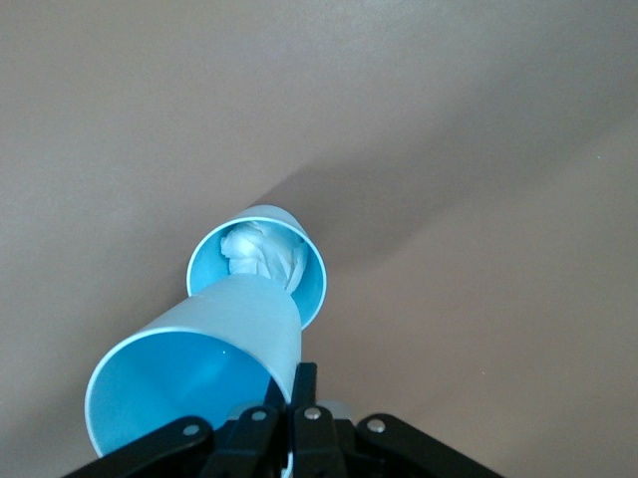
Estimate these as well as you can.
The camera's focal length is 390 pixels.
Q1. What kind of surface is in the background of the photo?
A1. A plain, smooth grey-brown surface

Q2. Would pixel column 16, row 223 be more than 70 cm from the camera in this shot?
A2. no

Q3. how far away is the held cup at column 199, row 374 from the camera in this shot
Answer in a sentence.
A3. Its depth is about 18.3 cm.

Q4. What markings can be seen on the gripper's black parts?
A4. They are dotted with round, silvery screw or bolt heads.

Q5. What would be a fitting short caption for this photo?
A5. Gripper at a pair of blue cups

